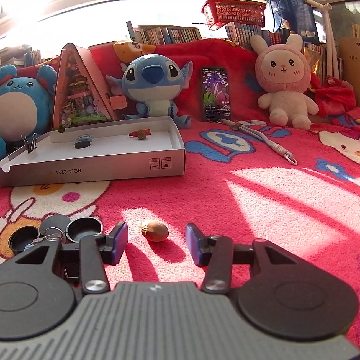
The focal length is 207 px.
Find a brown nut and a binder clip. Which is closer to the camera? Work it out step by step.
Brown nut: at (155, 234), depth ≈ 15.3 cm
Binder clip: at (31, 145), depth ≈ 36.7 cm
Compare the depths: 15.3 < 36.7
Answer: brown nut
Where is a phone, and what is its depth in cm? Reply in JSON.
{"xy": [216, 94], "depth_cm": 51.6}
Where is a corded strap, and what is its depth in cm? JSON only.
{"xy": [267, 141], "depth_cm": 33.2}
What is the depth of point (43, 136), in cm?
42.9
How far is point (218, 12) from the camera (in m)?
0.472
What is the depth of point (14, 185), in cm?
26.6
